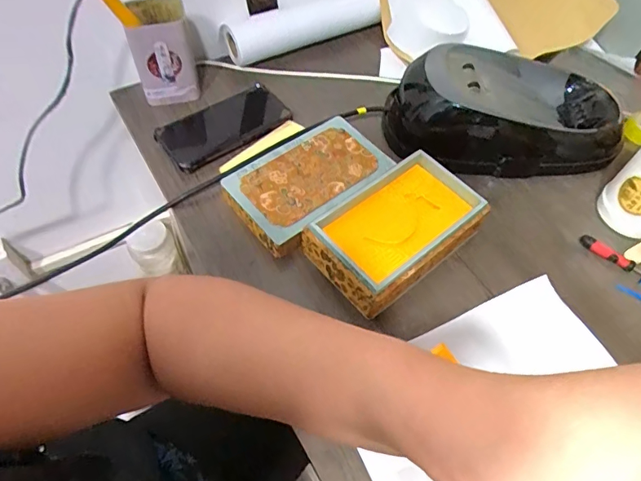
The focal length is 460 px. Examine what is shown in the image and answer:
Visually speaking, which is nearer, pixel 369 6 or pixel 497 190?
pixel 497 190

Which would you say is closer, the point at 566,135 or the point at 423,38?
the point at 566,135

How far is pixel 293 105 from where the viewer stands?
24.56 inches

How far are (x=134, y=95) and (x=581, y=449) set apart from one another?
674mm

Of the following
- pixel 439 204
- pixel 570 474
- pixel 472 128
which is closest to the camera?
pixel 570 474

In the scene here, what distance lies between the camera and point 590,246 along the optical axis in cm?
52.3

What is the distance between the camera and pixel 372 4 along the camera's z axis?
0.853m

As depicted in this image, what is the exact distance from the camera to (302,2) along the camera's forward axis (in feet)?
2.376

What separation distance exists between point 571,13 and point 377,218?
468mm

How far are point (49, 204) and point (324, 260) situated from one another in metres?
0.527

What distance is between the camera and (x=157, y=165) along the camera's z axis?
57.6cm

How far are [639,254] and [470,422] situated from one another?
49.6cm

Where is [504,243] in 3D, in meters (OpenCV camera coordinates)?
(0.212, 0.003, 0.534)

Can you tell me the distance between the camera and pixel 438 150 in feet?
1.902

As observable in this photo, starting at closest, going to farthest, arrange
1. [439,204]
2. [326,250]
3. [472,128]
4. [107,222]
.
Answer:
[326,250], [439,204], [472,128], [107,222]

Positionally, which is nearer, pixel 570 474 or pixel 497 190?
pixel 570 474

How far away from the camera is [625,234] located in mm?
536

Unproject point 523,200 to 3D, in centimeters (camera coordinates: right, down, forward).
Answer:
(25.1, -5.0, 57.1)

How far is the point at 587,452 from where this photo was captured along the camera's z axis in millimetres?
122

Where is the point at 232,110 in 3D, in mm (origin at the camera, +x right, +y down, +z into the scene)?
(-123, -183, 650)

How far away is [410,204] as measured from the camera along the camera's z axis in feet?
1.677

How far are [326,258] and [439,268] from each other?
0.435ft

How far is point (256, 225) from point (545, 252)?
33.2 cm
